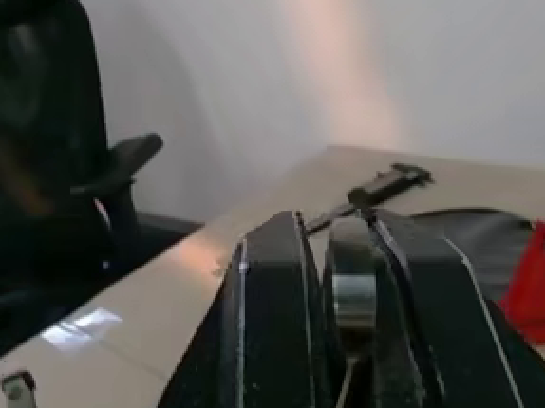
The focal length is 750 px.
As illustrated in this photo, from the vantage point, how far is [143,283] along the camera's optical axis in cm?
77.7

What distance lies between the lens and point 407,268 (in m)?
0.08

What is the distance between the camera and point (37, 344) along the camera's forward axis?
0.73m

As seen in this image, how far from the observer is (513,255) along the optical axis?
1.910ft

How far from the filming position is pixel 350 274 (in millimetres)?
76

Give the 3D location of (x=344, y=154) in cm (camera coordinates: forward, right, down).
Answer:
(89.9, 8.6, -6.0)

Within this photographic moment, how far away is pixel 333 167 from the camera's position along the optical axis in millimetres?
878

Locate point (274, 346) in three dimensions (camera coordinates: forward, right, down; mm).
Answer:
(67, 0, 13)

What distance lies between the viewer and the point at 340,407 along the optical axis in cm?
7.5

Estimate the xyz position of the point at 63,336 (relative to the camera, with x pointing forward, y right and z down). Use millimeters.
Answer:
(731, -204, 130)

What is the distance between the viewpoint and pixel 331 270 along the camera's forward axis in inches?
3.04

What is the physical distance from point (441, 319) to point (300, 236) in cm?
2.1

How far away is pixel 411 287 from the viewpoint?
76 millimetres
